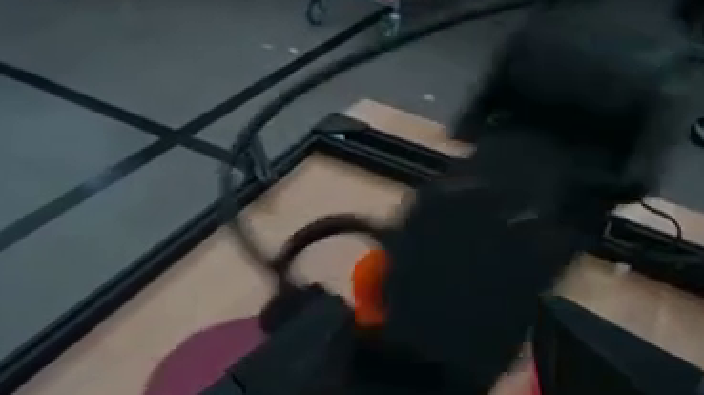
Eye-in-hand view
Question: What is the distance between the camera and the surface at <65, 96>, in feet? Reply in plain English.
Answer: Estimated at 8.0 ft.

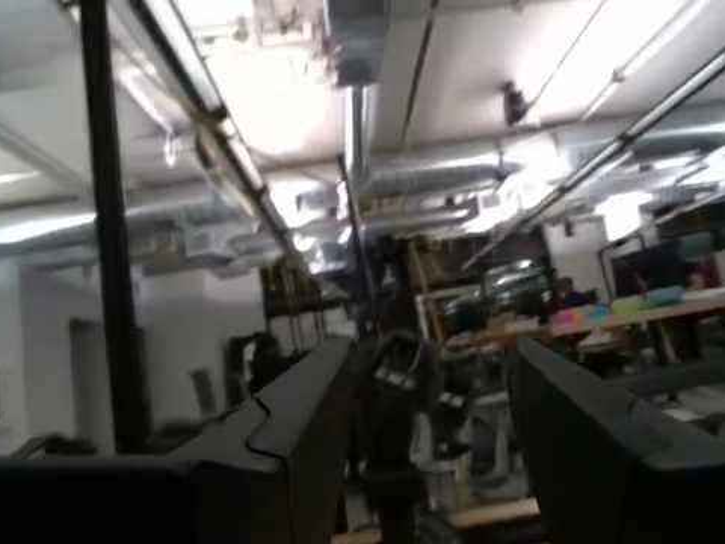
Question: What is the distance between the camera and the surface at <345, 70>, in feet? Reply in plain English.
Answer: Estimated at 8.8 ft.

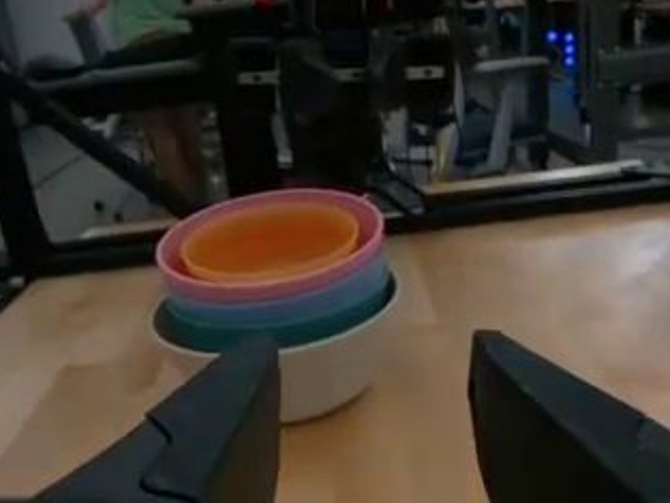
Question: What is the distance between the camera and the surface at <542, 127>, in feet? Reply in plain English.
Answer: Estimated at 8.0 ft.

